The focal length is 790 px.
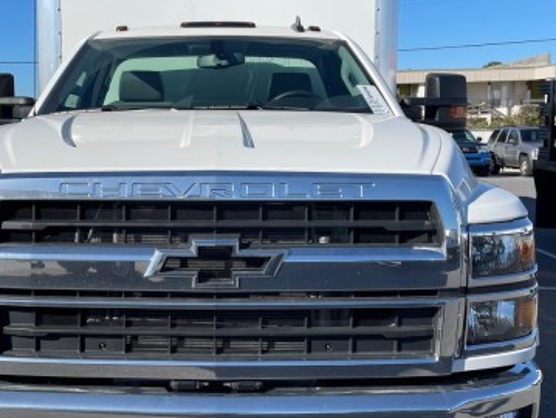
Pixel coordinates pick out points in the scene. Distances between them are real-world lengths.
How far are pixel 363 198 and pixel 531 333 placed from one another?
80 centimetres

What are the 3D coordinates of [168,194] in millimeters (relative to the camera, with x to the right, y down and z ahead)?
(-358, -48, 2546)

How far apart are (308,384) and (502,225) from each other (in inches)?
33.9

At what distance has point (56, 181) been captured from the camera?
257 cm

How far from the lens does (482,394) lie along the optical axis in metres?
2.68

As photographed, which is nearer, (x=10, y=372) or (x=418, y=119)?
(x=10, y=372)

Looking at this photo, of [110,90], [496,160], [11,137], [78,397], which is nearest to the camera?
[78,397]

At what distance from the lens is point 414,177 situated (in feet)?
8.92

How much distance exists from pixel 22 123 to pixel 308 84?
5.14ft

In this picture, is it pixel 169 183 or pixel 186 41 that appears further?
pixel 186 41

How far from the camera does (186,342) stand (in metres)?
2.62

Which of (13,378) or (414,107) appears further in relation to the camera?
(414,107)

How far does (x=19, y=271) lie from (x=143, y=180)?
50 centimetres

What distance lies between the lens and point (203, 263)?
8.43 ft

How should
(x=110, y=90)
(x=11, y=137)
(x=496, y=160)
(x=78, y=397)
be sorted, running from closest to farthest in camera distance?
(x=78, y=397) → (x=11, y=137) → (x=110, y=90) → (x=496, y=160)

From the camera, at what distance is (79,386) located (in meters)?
2.57

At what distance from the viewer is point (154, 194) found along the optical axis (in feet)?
8.35

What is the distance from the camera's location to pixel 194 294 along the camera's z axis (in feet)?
8.42

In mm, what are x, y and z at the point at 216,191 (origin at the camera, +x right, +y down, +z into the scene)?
(-203, -58, 2560)

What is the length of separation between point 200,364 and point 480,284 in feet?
3.20

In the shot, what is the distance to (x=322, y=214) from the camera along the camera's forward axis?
2650mm

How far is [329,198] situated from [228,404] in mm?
739

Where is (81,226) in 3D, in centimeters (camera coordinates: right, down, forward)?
(-65, 6, 257)
